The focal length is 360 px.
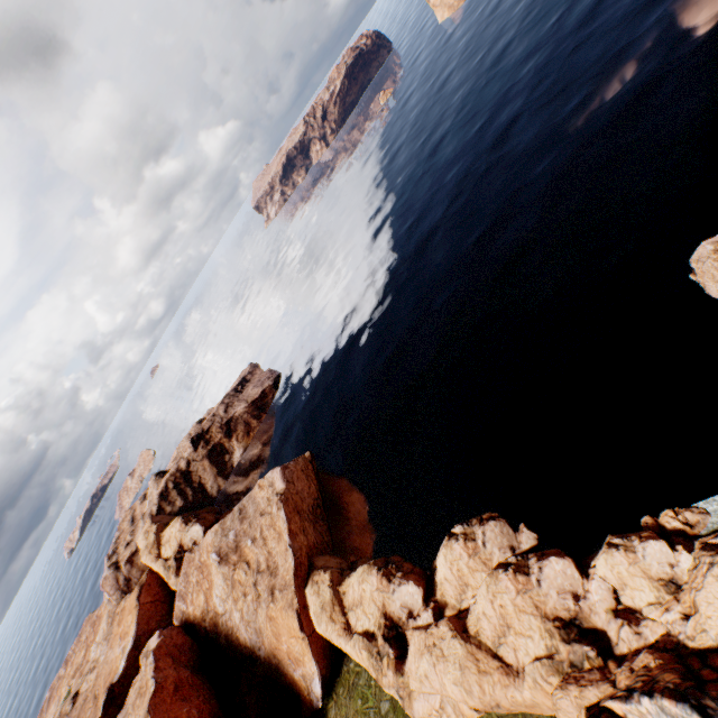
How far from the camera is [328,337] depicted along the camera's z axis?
69062mm

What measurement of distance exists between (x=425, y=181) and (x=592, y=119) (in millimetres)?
31066

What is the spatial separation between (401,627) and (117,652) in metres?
52.5

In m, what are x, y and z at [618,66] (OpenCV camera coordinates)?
(30.88, -34.75, 42.69)

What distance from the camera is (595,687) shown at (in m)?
16.9

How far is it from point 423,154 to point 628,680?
82.7 meters

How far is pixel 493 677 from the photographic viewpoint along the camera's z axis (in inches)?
824

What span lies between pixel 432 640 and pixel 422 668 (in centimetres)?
174

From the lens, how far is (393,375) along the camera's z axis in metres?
47.9

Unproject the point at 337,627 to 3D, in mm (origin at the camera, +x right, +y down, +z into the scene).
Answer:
(-1825, 22418, 29953)

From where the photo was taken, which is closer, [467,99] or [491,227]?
[491,227]

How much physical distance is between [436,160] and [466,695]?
75.6m

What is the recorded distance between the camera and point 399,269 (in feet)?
197

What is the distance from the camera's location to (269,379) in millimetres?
77625

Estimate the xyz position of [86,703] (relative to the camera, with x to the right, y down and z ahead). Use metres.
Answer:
(-39.62, 50.24, 52.28)

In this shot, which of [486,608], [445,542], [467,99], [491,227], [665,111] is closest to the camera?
[486,608]

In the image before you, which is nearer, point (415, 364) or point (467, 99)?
point (415, 364)

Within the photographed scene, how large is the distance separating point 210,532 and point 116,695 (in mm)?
24844

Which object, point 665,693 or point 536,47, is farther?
point 536,47

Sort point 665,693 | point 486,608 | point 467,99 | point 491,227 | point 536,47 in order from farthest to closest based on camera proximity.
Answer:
point 467,99, point 536,47, point 491,227, point 486,608, point 665,693

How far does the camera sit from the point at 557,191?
40750 mm

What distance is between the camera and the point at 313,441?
55.4m

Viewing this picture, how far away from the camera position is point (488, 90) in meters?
66.3
